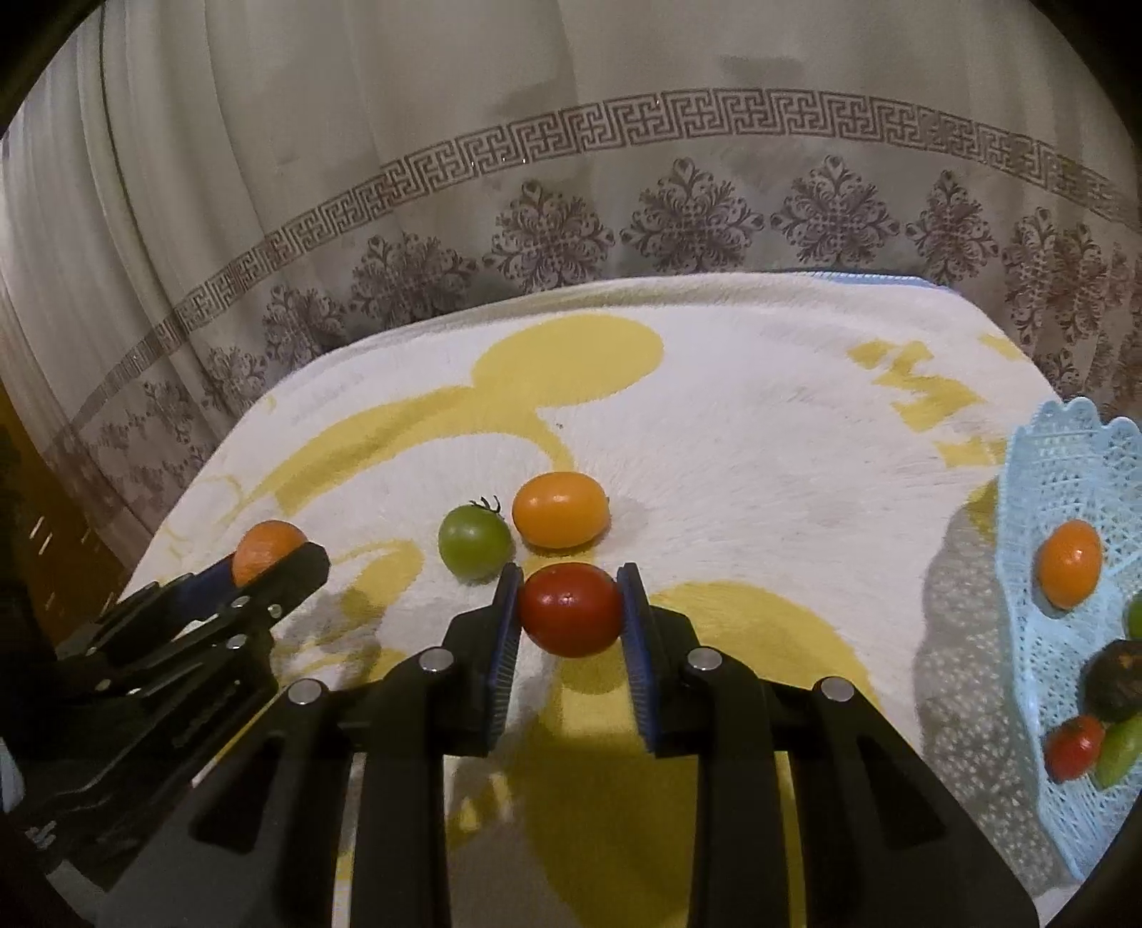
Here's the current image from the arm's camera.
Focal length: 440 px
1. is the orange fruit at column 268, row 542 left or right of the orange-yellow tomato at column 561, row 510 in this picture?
Left
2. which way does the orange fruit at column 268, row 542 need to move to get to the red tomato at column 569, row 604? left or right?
Right
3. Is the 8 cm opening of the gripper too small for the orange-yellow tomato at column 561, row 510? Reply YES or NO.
NO
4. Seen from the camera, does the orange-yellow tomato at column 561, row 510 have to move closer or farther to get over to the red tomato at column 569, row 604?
Closer
